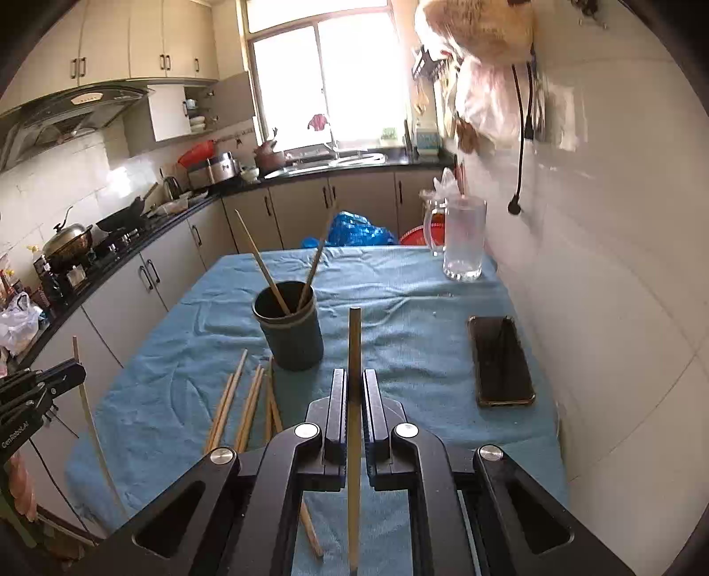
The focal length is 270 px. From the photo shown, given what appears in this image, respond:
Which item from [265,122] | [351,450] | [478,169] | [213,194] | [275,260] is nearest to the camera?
[351,450]

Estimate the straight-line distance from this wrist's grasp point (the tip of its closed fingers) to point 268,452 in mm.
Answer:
68

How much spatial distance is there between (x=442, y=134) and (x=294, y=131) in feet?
3.769

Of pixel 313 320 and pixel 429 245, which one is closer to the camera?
pixel 313 320

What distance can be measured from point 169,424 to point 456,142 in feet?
3.941

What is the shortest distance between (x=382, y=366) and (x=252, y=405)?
181mm

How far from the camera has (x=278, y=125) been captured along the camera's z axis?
69.65 inches

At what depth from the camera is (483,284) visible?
479 millimetres

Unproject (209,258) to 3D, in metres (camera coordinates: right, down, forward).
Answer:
(-0.848, -0.292, 1.483)

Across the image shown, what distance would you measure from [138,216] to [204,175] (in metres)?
0.532

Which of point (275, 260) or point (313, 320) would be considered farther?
point (275, 260)

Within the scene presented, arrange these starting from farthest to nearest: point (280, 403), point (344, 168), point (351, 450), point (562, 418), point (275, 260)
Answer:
point (344, 168)
point (275, 260)
point (562, 418)
point (280, 403)
point (351, 450)

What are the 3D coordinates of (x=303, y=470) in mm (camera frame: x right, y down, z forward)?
(-13, 45, 64)

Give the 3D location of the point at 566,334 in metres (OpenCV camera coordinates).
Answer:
(0.423, 0.055, 0.405)

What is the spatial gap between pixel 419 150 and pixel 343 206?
0.703 metres

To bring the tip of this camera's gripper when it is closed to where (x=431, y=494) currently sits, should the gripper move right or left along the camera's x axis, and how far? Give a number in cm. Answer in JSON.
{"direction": "right", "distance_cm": 1.7}

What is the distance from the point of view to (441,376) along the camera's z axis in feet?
1.099

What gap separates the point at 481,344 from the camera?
358mm

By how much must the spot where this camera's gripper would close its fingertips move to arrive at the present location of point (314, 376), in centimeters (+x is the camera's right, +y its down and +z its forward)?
(-4.8, 6.0, 23.3)

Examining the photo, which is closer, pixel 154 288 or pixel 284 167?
pixel 154 288

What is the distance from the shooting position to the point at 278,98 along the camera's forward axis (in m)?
1.626

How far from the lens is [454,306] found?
443mm

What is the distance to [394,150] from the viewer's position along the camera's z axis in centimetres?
172.2

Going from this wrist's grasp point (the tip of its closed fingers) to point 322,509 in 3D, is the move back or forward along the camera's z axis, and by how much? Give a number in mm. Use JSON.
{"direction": "forward", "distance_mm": 86}

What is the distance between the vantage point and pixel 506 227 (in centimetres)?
69.9

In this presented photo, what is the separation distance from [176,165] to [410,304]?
7.154 feet

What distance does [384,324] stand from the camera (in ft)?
1.407
